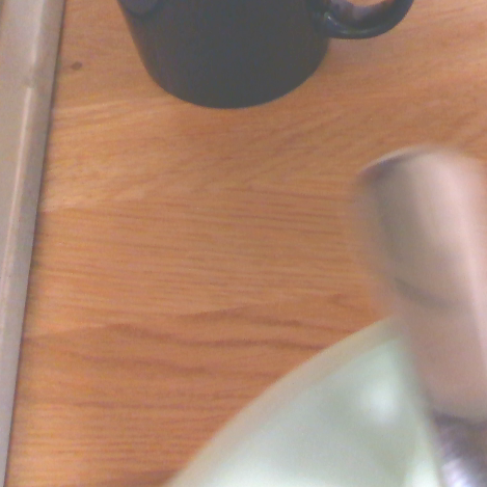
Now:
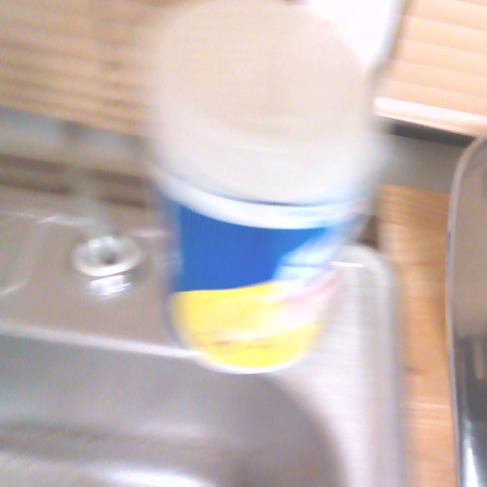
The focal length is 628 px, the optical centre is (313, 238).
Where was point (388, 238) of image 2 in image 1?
out of view
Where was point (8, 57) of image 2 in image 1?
out of view
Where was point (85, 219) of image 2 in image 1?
out of view
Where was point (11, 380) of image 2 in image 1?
out of view
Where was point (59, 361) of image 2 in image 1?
out of view
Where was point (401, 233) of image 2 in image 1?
out of view
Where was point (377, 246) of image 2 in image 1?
out of view
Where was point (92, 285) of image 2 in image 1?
out of view
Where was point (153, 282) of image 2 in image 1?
out of view
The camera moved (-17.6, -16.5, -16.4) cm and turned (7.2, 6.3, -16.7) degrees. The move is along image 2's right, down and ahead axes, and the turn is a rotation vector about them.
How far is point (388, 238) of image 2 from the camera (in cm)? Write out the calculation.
Match in image 1: out of view, so can't triangulate
Depth by eye ~ 50.2 cm
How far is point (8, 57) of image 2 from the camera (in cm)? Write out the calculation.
Match in image 1: out of view, so can't triangulate
Depth by eye ~ 50.6 cm
